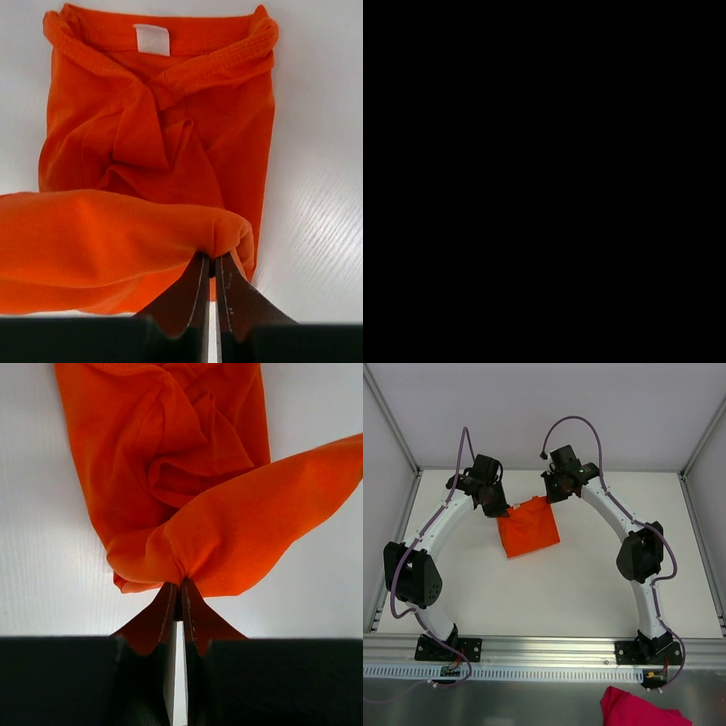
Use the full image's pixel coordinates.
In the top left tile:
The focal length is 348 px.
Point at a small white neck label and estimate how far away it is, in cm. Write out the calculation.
Pixel: (152, 38)
Endpoints: (137, 40), (169, 40)
Size in the image = 169 - 137 = 32 px
True size ≈ 2.8 cm
Distance from the camera = focal length * true size / size in the image = 348 * 2.8 / 32 = 30.4 cm
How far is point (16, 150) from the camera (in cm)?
33.2
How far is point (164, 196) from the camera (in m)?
0.309
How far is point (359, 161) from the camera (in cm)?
29.8
